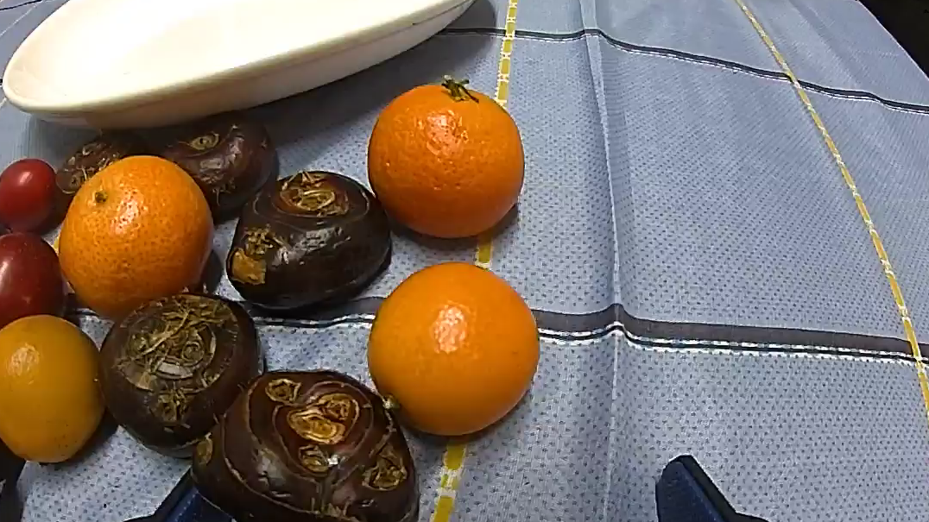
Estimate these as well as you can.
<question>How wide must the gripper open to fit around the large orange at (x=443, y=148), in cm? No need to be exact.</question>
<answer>4cm</answer>
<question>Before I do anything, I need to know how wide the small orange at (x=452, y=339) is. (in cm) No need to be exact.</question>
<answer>3cm</answer>
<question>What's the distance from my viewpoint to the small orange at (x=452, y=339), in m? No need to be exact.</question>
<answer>0.10m</answer>
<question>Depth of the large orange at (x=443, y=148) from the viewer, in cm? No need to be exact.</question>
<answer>13cm</answer>
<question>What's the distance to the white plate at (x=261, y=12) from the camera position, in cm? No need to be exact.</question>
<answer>24cm</answer>
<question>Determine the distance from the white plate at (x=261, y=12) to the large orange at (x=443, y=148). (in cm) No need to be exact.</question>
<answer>19cm</answer>
